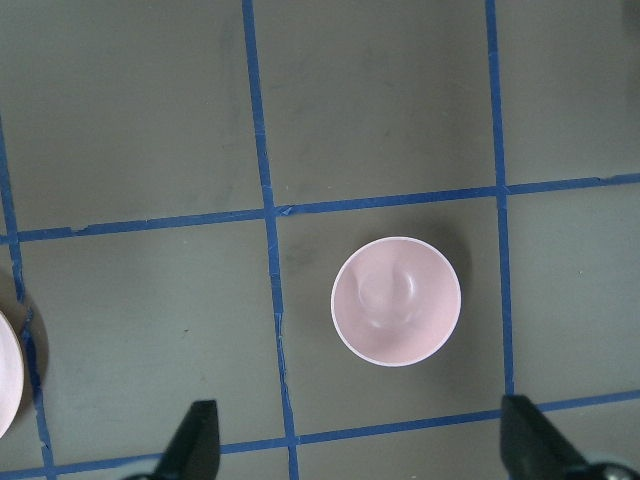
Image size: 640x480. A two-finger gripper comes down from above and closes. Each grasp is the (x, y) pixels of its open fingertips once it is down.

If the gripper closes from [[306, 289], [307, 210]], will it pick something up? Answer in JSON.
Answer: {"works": false, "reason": "misses"}

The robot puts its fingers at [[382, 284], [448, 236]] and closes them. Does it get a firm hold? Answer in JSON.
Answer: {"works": true}

